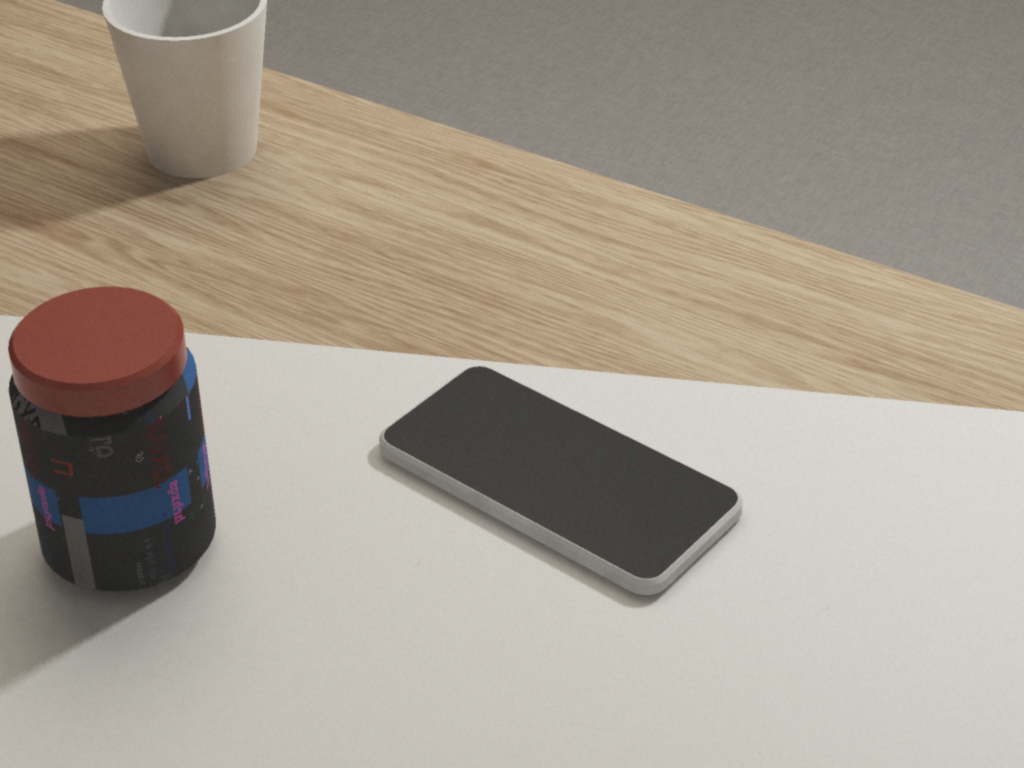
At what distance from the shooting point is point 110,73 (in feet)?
3.407

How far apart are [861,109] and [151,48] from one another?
1.821 m

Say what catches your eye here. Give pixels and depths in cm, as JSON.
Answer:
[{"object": "cup", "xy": [192, 79], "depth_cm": 91.2}]

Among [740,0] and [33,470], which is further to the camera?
[740,0]

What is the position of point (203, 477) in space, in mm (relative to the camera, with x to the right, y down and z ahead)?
(-115, 35, 719)

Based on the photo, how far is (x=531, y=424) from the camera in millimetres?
790

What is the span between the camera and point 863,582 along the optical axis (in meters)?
0.729

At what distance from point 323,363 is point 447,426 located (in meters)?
0.077

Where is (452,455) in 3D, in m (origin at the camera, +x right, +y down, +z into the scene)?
(-0.024, 0.029, 0.775)

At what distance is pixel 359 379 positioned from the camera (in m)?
0.827

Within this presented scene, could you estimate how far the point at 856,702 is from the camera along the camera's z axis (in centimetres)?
68.2

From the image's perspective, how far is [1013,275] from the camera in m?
2.288

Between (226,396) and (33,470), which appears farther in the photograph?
(226,396)

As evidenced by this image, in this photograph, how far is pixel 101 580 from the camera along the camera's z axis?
714 mm

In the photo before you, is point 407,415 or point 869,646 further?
point 407,415

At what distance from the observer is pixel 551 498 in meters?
0.755

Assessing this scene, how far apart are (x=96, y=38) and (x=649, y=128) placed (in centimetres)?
154.9

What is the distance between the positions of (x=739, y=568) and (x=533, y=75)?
78.54 inches
